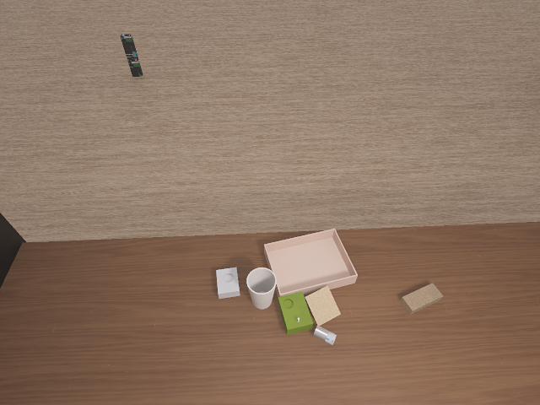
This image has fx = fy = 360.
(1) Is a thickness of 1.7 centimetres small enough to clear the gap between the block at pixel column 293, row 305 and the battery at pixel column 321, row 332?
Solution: no
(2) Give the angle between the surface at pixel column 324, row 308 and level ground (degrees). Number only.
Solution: 29
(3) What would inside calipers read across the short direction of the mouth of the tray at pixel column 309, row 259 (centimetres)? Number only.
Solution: 15.2
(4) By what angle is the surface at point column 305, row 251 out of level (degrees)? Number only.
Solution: 0
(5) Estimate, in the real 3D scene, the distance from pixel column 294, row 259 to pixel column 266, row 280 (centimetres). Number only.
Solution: 13.4
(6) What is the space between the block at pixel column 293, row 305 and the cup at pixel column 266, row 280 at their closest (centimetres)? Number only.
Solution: 1.3
